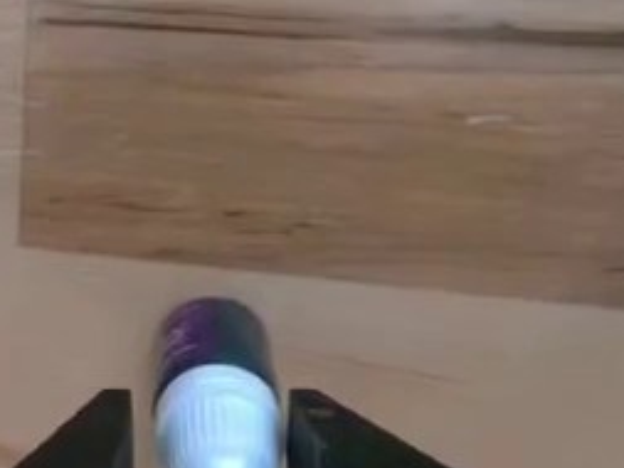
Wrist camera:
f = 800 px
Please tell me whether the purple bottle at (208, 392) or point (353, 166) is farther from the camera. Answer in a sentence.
I'd go with point (353, 166).
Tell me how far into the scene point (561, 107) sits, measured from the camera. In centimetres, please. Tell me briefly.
Roughly 12.8 cm from the viewpoint.
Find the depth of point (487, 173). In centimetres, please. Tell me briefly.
Around 12.9 cm.
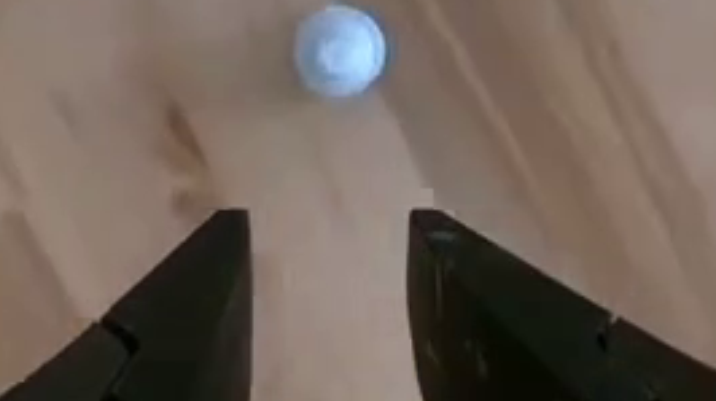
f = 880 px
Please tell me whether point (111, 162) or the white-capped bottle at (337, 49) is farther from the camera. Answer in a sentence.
I'd go with point (111, 162).
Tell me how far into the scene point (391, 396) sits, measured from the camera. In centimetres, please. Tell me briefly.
Roughly 21.5 cm from the viewpoint.
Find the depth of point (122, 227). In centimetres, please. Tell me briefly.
Around 20.8 cm.
